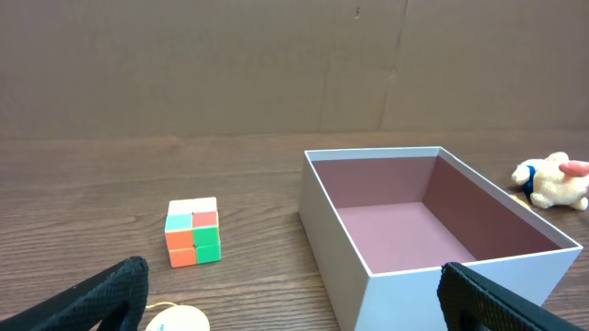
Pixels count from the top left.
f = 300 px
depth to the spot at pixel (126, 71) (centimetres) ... 50.9
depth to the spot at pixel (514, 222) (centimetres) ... 29.7
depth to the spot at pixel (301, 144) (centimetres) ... 58.9
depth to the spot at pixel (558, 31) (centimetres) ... 66.5
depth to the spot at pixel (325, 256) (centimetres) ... 29.3
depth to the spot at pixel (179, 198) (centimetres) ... 41.0
